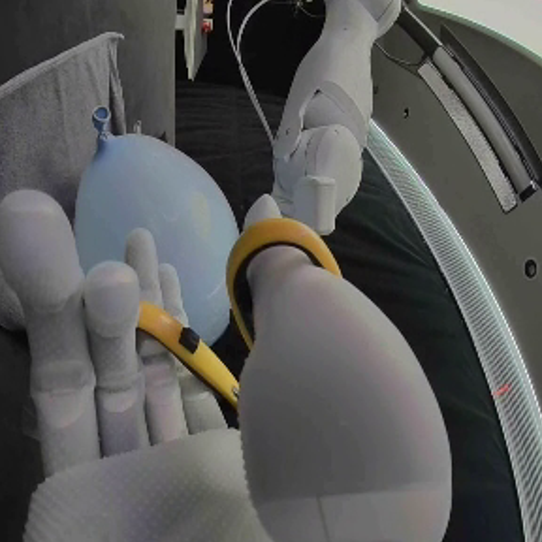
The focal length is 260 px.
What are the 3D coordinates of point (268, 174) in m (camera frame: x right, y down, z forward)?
(-0.010, -0.463, 1.485)

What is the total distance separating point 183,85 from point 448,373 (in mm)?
2646

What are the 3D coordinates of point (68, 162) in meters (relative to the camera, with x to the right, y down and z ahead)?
(-0.180, -0.087, 0.178)

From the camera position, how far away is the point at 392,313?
3.768 feet

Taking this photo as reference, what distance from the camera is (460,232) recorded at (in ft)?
4.454

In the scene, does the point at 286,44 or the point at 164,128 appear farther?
the point at 286,44

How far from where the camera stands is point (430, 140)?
1.579m

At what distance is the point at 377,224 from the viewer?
1518 mm

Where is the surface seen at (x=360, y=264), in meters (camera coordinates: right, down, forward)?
(0.459, -0.033, 1.270)

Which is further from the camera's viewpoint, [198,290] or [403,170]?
[403,170]

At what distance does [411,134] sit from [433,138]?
0.714ft

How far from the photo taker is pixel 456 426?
2.964 feet

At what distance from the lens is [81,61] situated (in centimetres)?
17.0

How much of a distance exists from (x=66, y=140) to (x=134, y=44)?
0.724ft

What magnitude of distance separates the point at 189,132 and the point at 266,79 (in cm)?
116.1

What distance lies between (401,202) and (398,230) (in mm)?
354

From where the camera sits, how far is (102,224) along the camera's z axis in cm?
17.0

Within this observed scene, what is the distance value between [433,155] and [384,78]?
2.792 ft

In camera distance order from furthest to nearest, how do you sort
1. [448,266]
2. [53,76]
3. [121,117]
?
[448,266]
[121,117]
[53,76]

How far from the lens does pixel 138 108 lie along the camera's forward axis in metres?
0.361

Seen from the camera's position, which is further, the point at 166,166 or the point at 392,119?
the point at 392,119

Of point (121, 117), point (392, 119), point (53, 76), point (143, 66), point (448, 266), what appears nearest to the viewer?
point (53, 76)

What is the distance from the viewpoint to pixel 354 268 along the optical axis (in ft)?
4.080
